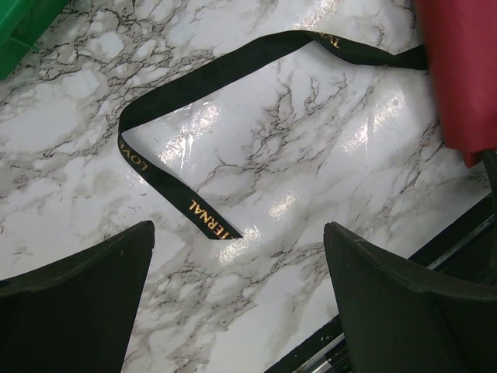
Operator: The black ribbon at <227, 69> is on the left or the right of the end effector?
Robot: left
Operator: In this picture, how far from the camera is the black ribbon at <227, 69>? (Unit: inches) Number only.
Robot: 11.2
